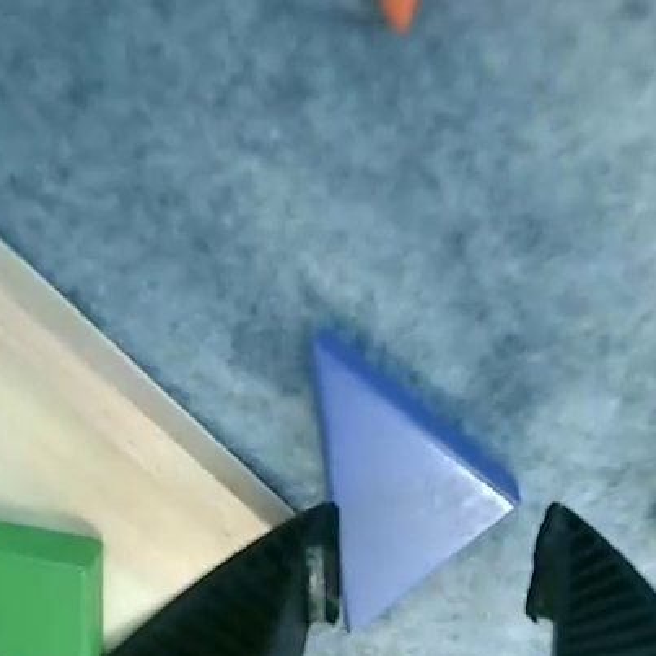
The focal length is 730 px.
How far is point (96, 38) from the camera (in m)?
0.104
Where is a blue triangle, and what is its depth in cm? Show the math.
Location: (415, 489)
Edges: (330, 482), (488, 460)
Span in the image = √((488 - 330)² + (482 - 460)²) = 160 px
Actual span ≈ 2.9 cm
Depth = focal length × actual span / span in the image = 730 × 2.9 / 160 = 13.2 cm
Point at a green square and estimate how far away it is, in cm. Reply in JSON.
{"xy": [7, 590], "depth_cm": 14.8}
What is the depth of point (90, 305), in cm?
12.5
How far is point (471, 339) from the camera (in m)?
0.124
